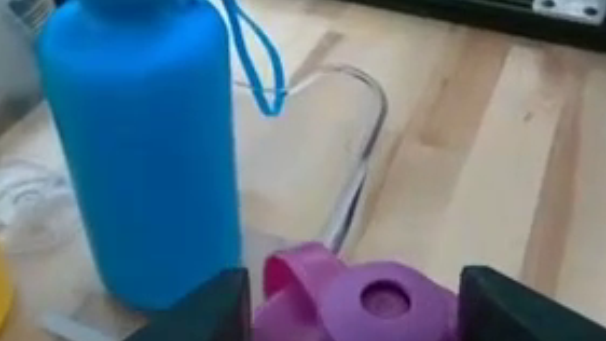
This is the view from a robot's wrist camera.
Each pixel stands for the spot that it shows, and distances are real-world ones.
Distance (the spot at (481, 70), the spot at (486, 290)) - 16.3 inches.
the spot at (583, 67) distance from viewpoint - 19.3 inches.
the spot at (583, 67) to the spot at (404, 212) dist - 7.9 inches.
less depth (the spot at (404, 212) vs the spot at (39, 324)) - The spot at (39, 324).
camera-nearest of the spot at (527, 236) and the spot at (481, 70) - The spot at (527, 236).
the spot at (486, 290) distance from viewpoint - 3.8 inches.
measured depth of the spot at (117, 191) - 10.8 inches.
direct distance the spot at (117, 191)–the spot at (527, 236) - 8.4 inches.
